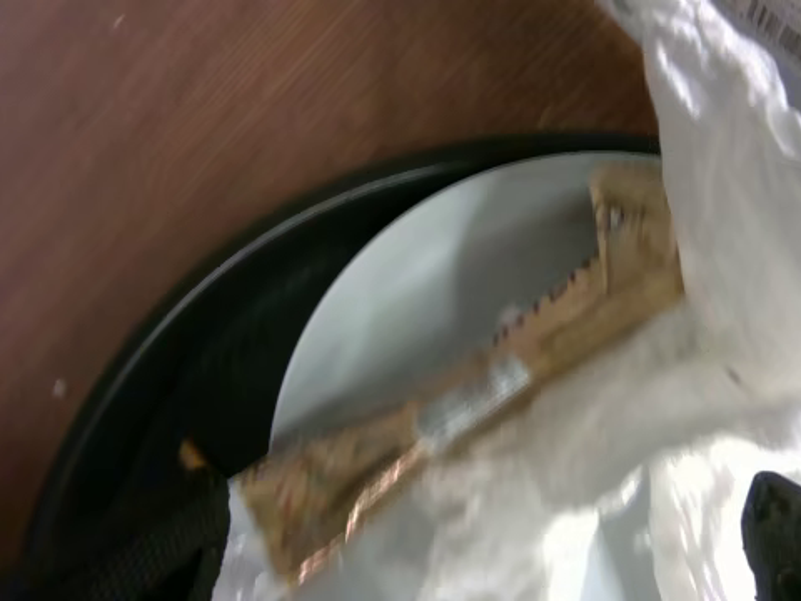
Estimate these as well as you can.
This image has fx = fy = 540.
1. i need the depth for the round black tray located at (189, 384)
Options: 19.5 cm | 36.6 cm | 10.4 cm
19.5 cm
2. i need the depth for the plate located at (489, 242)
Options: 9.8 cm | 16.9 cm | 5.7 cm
16.9 cm
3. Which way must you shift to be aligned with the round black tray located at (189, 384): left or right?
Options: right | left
left
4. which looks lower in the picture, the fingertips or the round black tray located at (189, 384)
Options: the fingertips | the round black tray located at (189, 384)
the fingertips
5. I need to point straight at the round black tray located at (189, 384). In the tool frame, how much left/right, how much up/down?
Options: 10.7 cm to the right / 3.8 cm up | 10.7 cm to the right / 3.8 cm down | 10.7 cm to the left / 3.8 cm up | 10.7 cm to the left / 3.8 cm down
10.7 cm to the left / 3.8 cm down
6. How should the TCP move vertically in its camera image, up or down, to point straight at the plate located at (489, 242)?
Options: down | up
up
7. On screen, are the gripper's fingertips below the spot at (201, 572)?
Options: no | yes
no
